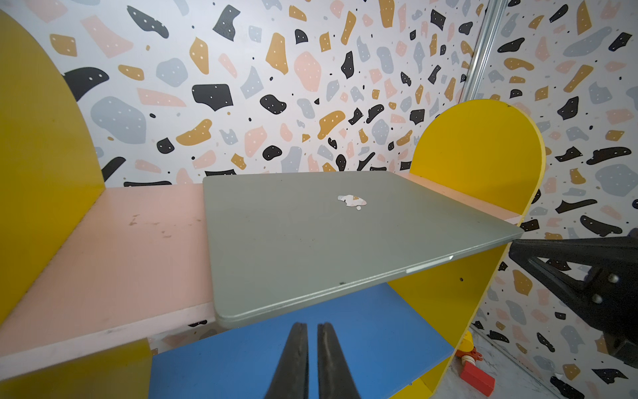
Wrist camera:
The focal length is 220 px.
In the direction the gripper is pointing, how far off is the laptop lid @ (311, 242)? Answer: For the fingertips to be even with the laptop lid @ (311, 242), the arm must advance 2.9in.
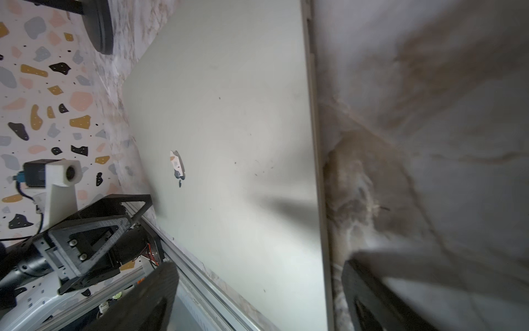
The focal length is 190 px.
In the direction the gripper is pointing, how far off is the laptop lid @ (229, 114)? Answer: For the fingertips to be even with the laptop lid @ (229, 114), the arm must advance 2.4in.
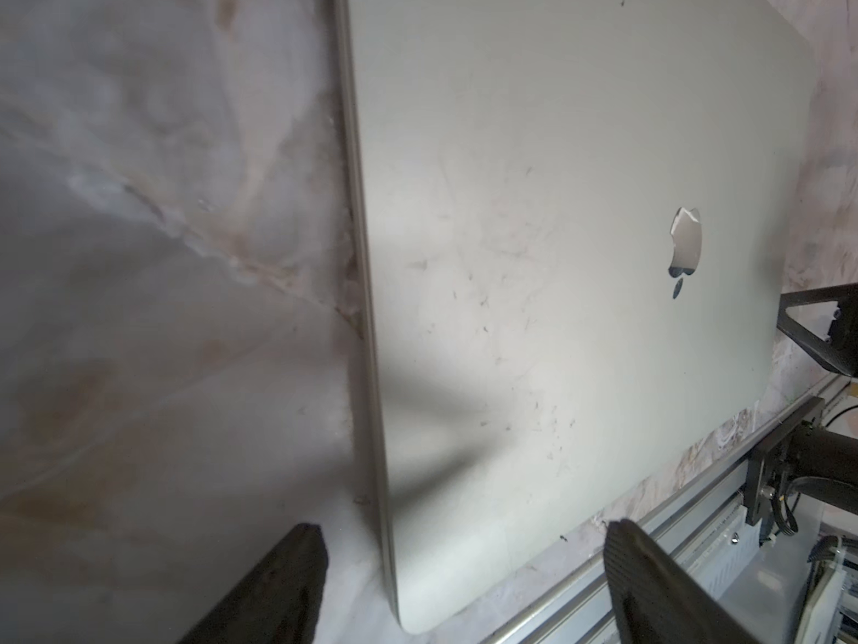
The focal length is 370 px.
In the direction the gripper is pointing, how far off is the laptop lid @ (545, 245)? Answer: For the fingertips to be even with the laptop lid @ (545, 245), the arm must advance 2.2in.
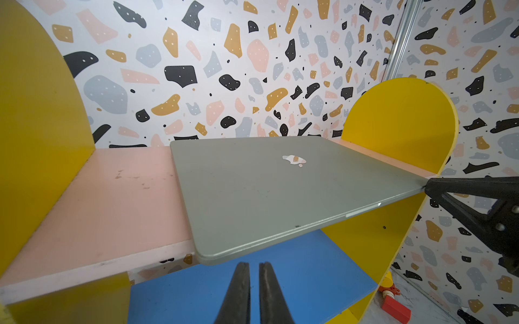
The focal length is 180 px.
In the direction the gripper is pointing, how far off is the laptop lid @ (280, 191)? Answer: For the fingertips to be even with the laptop lid @ (280, 191), the arm must advance 3.3in.
